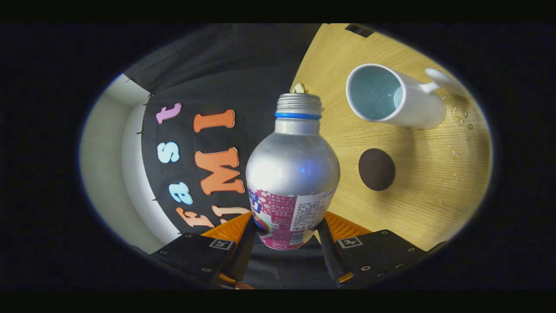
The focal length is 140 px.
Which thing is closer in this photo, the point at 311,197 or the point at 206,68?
the point at 311,197

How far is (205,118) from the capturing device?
0.643m

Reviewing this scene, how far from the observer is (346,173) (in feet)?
0.976

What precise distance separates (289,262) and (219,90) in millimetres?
1296

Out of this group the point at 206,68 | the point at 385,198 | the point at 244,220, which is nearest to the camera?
the point at 244,220

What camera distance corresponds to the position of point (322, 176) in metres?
0.078

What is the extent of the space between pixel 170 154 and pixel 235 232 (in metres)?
0.848

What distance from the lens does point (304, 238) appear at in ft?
0.369

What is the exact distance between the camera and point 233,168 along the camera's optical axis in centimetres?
73.3

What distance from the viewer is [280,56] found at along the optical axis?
573mm

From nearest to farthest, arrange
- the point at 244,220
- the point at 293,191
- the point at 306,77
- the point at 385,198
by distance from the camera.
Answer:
the point at 293,191, the point at 244,220, the point at 385,198, the point at 306,77

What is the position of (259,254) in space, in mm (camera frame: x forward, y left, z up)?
(797, 154, -753)

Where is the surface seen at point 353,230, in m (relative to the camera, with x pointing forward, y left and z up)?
(0.086, -0.054, -0.059)

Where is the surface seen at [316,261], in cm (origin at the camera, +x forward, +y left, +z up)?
(73.6, -24.5, -79.9)

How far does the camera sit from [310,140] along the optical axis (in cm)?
8.0

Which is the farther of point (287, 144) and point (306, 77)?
point (306, 77)

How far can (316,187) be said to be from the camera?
0.254 feet

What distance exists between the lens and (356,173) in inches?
10.19

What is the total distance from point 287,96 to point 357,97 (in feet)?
0.328

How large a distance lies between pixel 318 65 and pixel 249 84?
0.454m

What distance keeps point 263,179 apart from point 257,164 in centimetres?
1.1

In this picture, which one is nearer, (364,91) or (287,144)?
(287,144)

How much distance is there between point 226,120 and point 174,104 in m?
0.378
